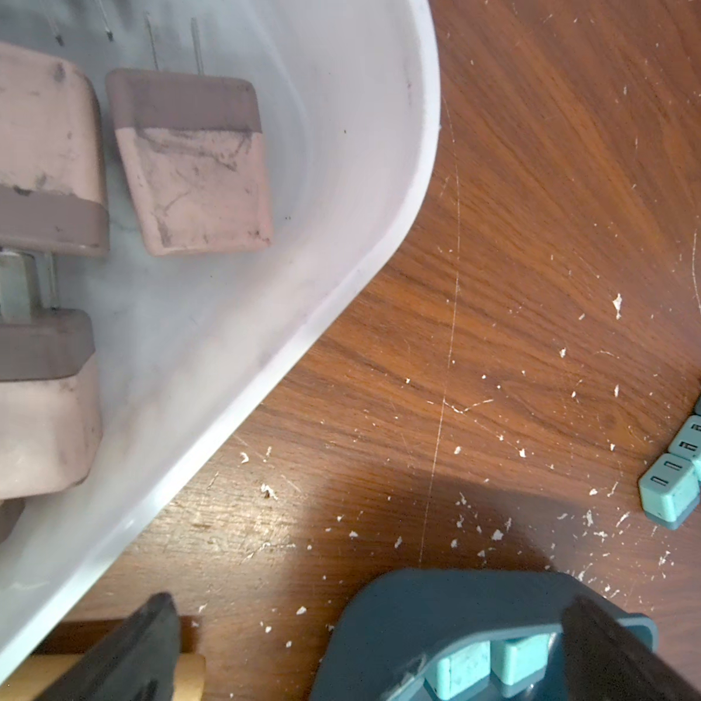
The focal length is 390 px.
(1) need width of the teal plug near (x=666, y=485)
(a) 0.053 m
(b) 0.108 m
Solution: (a) 0.053 m
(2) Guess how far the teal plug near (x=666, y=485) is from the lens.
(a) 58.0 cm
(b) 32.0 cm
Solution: (b) 32.0 cm
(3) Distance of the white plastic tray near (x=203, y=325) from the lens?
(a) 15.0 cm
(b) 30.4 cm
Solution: (a) 15.0 cm
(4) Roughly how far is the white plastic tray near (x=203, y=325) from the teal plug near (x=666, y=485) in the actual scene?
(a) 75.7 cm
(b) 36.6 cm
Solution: (b) 36.6 cm
